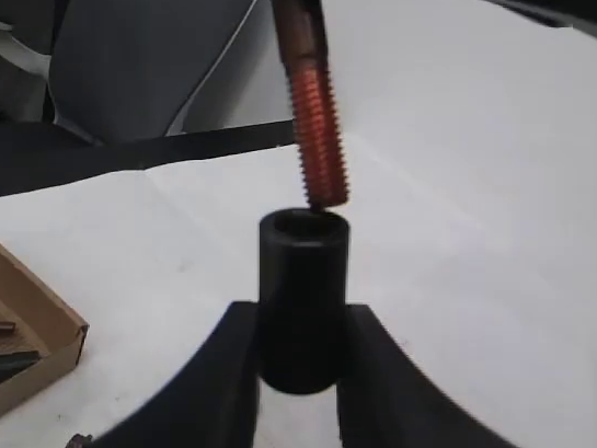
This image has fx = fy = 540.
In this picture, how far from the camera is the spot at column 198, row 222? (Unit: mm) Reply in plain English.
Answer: The spot at column 198, row 222 is at a depth of 576 mm.
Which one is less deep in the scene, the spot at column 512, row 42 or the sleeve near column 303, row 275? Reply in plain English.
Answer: The spot at column 512, row 42 and the sleeve near column 303, row 275 differ in depth, and the closer of them is the sleeve near column 303, row 275.
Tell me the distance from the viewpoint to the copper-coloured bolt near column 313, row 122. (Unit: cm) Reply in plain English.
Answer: The z-distance from the camera to the copper-coloured bolt near column 313, row 122 is 9.2 cm.
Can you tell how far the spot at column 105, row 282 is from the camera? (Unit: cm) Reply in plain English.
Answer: In this image, the depth of the spot at column 105, row 282 is roughly 46.7 cm.
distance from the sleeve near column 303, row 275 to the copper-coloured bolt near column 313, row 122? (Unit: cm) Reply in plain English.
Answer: Taking depth into account, the sleeve near column 303, row 275 and the copper-coloured bolt near column 313, row 122 are 2.8 cm apart.
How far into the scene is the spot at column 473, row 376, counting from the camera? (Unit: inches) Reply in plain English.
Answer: The distance between the lens and the spot at column 473, row 376 is 20.6 in.
